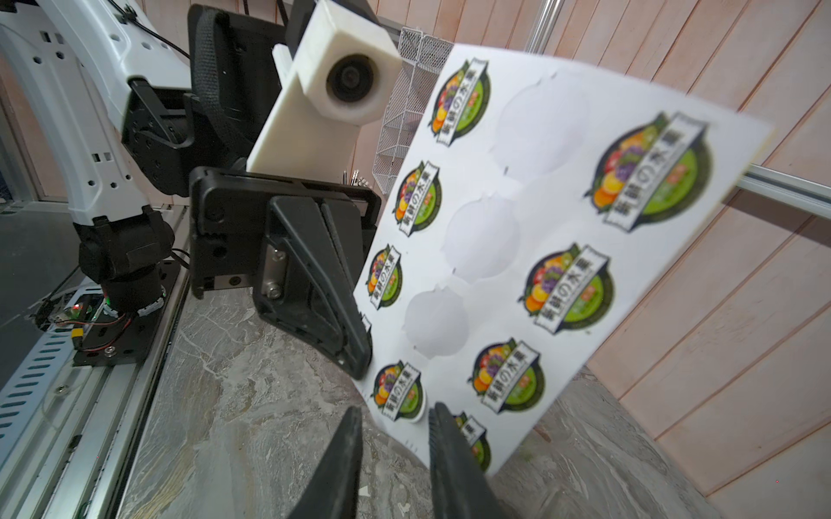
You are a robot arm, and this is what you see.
Is the label placed to the right of the hand? Write 1 for yes and 0 for no.
1
Which vertical direction in the image should the gripper move in to avoid contact with the sticker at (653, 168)?
Down.
Looking at this shot, are the fingertips on the right side of the sticker? Write 1 for yes and 0 for no.
0
Down or up — which way should the gripper shift in the frame to retreat from the label?
Down.
